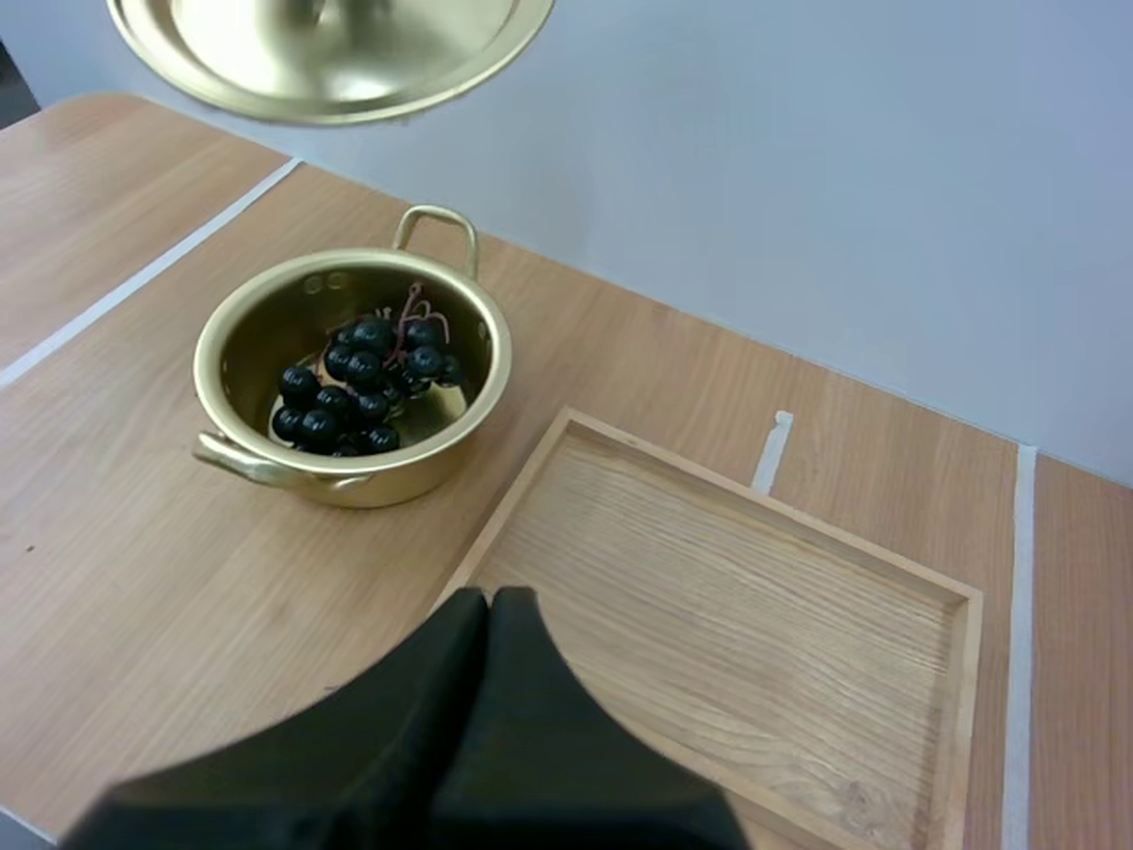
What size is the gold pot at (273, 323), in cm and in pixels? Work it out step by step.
Physical size ≈ 17.0 cm
Edge pixels: (197, 444), (502, 314)
Size in pixels = √((502 - 197)² + (444 - 314)²) = 332 px
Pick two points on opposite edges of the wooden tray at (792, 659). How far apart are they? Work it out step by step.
Physical size ≈ 25.9 cm
Edge pixels: (475, 543), (967, 764)
Size in pixels = √((967 - 475)² + (764 - 543)²) = 539 px
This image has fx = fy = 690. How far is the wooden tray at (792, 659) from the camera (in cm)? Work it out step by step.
Depth = focal length × physical size / size in pixels = 690 × 25.9 / 539 = 33.2 cm
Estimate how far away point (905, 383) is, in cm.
48.0
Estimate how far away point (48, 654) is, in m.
0.32
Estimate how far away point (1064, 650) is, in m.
0.38
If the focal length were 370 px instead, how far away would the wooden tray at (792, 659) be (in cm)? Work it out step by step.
Depth = focal length × physical size / size in pixels = 370 × 25.9 / 539 = 17.8 cm
